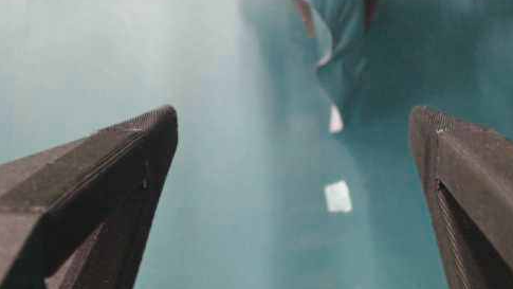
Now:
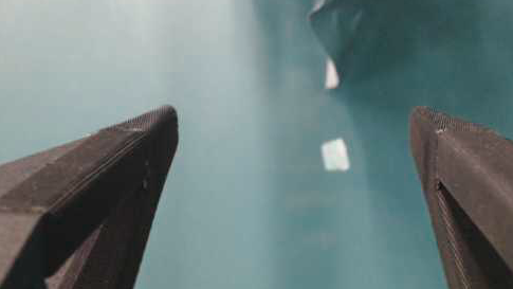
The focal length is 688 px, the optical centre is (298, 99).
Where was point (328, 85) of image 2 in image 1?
[332, 130]
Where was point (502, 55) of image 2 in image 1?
[499, 102]
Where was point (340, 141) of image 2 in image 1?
[342, 183]
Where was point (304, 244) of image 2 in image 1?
[308, 284]
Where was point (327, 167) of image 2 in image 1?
[330, 209]
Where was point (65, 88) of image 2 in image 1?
[78, 131]
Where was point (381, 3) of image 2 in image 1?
[382, 51]
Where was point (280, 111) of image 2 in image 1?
[286, 155]
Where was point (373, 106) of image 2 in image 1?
[375, 150]
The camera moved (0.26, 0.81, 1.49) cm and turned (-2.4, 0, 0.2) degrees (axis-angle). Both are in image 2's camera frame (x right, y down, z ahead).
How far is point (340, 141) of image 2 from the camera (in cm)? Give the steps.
Match in image 1: (342, 183)
Lens distortion: small
Corrected for the turn = (342, 183) rotated by (2.4, 0, -0.2) degrees = (342, 154)
Parallax in y = 154 - 141 = 13 px
Pixels from centre = 154 - 99 = 55 px
Depth = (focal length * move down - pixels from centre * move ahead) / parallax = (688 * 0.81 - 55 * 1.49) / 13 = (557.28 - 81.95) / 13 = 475.33 / 13 = 36.6 cm
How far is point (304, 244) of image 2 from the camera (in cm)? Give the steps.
Match in image 1: (308, 284)
Lens distortion: small
Corrected for the turn = (308, 284) rotated by (2.4, 0, -0.2) degrees = (308, 253)
Parallax in y = 253 - 244 = 9 px, too small to triangulate
Depth: about 34.2 cm
